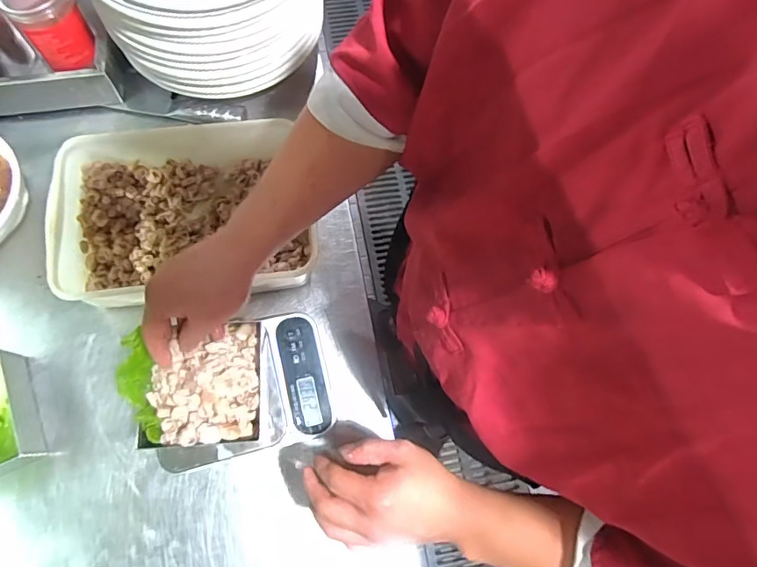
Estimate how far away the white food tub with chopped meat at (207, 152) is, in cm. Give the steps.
Edge pixels: (44, 259), (315, 232)
True span ≈ 33.5 cm
Span in pixels = √((315 − 44)² + (259 − 232)²) = 272 px
Focal length ≈ 500 px
Distance = focal length × true span ÷ span in pixels = 500 × 33.5 ÷ 272 = 61.6 cm
